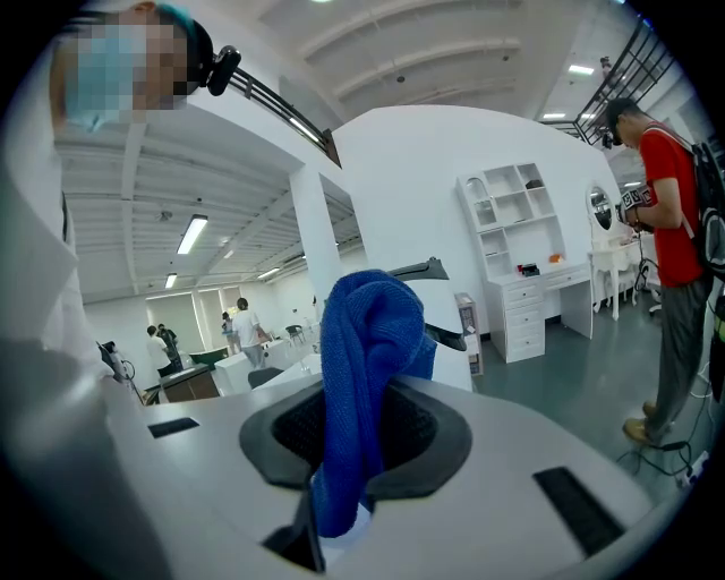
### Not the pixel distance, the real one: how far is the cloth at (x=366, y=374) from point (x=333, y=139)? [feet]
11.1 feet.

### Not the pixel distance, the real one: how far is point (x=437, y=184) from point (x=425, y=295)? [feet]
5.7 feet.

### Not the pixel distance, the real one: how far is point (x=382, y=192) from point (x=338, y=138)? [feet]
4.4 feet.

### Not the pixel distance, the real one: how far is point (x=253, y=250) from point (x=392, y=306)? [feet]
14.9 feet.

### Give me the range from the camera to point (x=333, y=139). [feet]
7.6 feet.

### Depth estimate for the cloth at (x=366, y=374), please. [feet]
0.3 feet.

